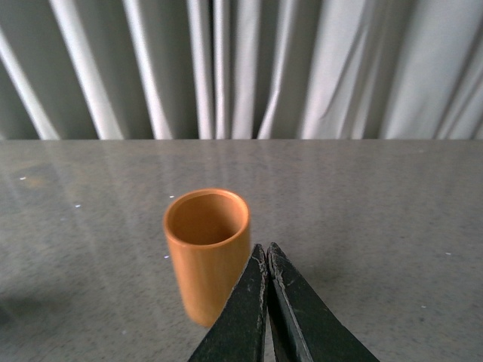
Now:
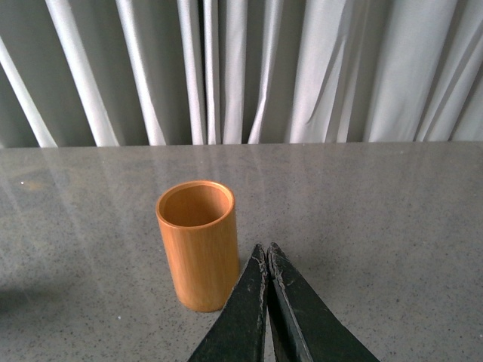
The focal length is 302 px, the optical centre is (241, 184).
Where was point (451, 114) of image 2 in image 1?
[476, 111]
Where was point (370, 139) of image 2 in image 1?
[388, 136]
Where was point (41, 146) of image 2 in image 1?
[43, 138]
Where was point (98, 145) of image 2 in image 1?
[101, 138]
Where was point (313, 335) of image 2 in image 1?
on the gripper
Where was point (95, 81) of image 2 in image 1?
[98, 72]
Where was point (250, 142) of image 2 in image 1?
[261, 137]
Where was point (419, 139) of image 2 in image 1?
[440, 137]
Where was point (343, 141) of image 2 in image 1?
[359, 137]
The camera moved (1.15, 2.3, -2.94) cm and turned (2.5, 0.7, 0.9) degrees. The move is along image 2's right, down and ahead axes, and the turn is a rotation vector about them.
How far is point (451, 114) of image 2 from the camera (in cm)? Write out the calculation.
Match in image 1: (476, 111)
Lens distortion: small
Corrected for the turn = (476, 111) rotated by (-2.5, -0.7, -0.9) degrees = (467, 122)
Disparity in x = 467 - 451 = 16 px
Pixels from centre = 467 - 241 = 226 px
Depth = (focal length * move right - pixels from centre * move ahead) / disparity = (302 * 1.15 - 226 * (-2.94)) / 16 = (347.3 - (-664.44)) / 16 = 1011.74 / 16 = 63.2 cm
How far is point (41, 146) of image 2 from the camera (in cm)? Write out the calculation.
Match in image 1: (43, 138)
Lens distortion: small
Corrected for the turn = (43, 138) rotated by (-2.5, -0.7, -0.9) degrees = (38, 154)
Disparity in y = 154 - 146 = 8 px, too small to triangulate
Depth ≈ 71.4 cm
